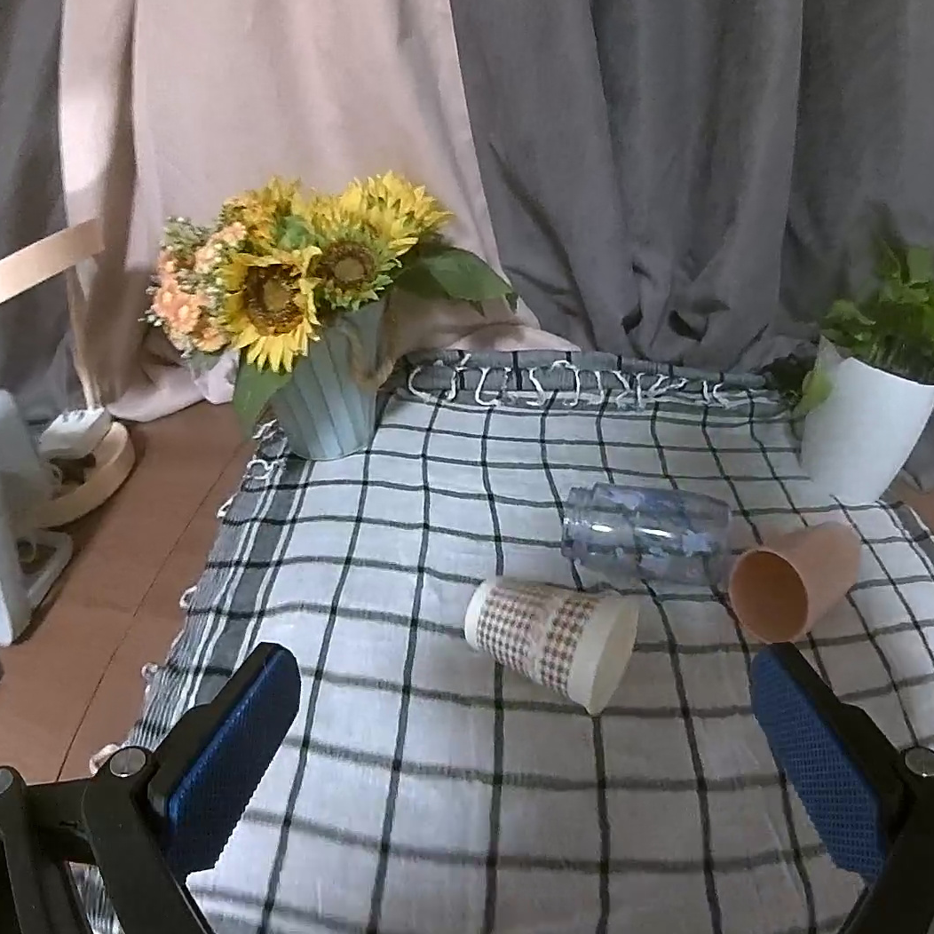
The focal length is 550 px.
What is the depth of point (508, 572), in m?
0.420
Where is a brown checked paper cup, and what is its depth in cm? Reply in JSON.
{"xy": [573, 641], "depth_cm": 29.7}
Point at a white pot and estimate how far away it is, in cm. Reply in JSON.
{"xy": [858, 440], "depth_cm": 46.3}
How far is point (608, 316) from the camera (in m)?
0.592
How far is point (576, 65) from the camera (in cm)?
39.0
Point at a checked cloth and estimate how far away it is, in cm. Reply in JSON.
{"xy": [454, 853], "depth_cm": 24.6}
